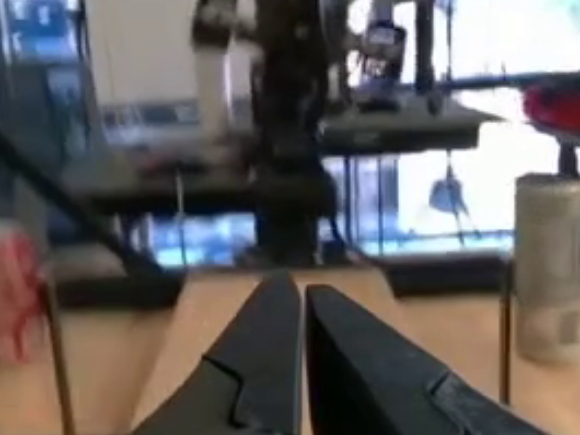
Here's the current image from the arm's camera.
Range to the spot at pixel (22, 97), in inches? 91.4 inches
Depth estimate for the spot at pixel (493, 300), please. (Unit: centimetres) 76.3 centimetres
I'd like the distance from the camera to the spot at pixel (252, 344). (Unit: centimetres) 8.2 centimetres
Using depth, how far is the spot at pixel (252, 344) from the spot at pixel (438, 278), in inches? 28.8 inches
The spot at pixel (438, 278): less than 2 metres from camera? Yes
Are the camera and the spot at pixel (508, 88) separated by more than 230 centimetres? Yes
